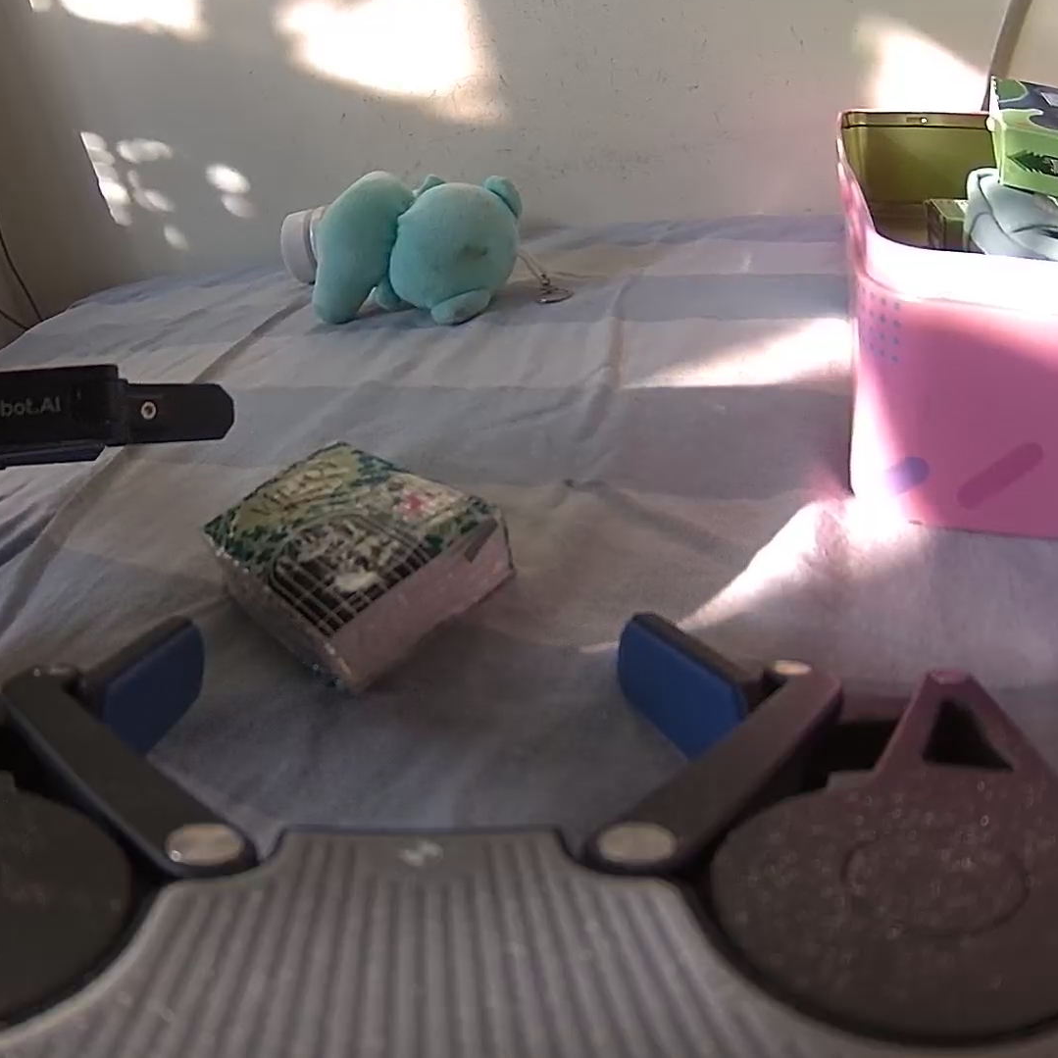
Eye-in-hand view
Operator: What's the actual width across the box @ (345, 555)?
Options: 6.0 centimeters | 4.2 centimeters
Robot: 6.0 centimeters
Operator: Quick one: the box @ (345, 555) or the teal plush toy @ (438, 250), which is farther out from the camera?
Options: the box | the teal plush toy
Robot: the teal plush toy
Operator: Not the pixel distance, the real one: how far is the teal plush toy @ (438, 250) from the box @ (345, 555)?
Options: 22.1 centimeters | 57.5 centimeters | 92.9 centimeters | 35.6 centimeters
Robot: 22.1 centimeters
